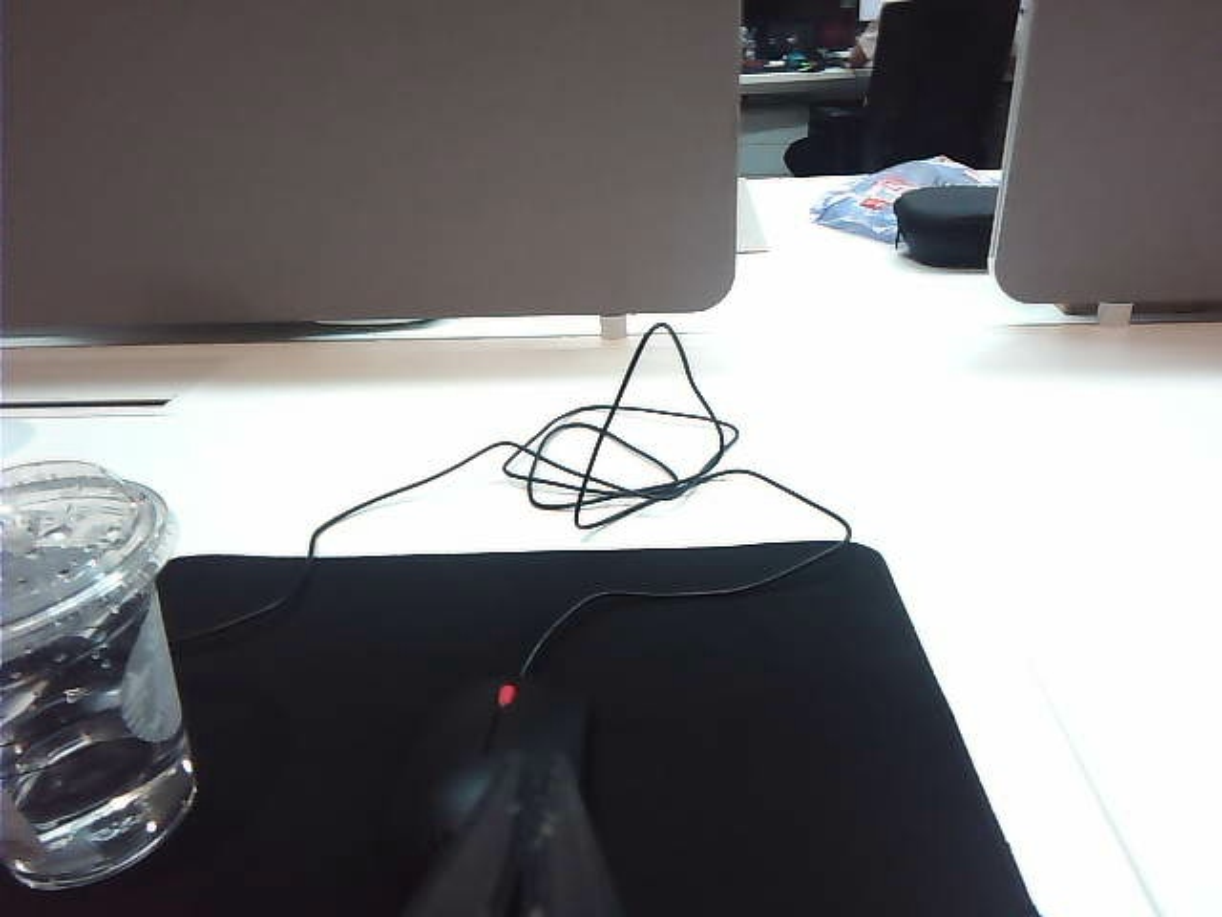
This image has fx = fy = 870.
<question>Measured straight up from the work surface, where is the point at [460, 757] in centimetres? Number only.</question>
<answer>3.1</answer>
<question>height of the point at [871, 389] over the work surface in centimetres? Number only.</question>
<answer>0.0</answer>
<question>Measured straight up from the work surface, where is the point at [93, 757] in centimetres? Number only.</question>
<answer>5.4</answer>
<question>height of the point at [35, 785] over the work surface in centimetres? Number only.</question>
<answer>5.3</answer>
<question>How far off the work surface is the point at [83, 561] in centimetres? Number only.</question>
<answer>11.4</answer>
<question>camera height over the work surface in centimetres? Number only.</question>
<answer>24.4</answer>
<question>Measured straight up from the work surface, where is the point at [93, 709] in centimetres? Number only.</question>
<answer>7.1</answer>
